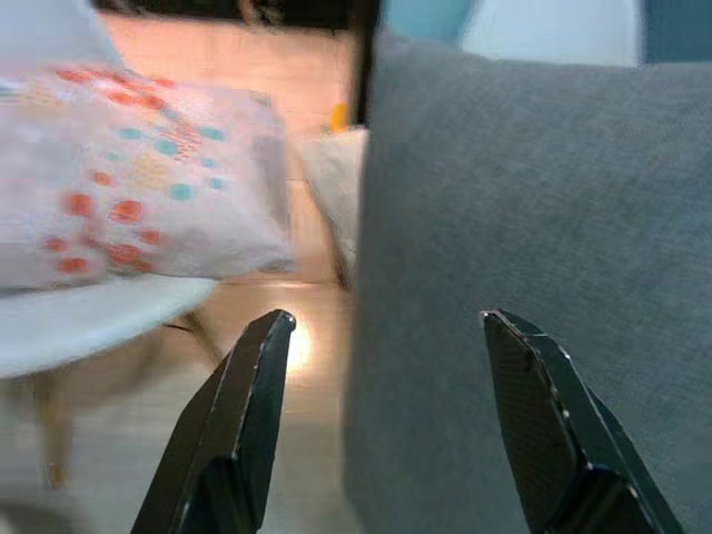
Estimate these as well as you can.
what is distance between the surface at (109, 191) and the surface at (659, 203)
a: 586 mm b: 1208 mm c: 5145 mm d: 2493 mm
a

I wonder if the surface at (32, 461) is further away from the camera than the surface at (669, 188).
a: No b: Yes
b

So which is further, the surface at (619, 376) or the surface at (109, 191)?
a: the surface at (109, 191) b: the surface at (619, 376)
a

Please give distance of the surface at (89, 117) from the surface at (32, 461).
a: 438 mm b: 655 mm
b

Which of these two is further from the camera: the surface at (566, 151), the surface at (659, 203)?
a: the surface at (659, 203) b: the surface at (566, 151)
b

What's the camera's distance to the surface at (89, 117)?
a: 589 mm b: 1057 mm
a

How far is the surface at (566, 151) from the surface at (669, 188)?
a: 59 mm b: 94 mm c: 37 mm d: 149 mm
c

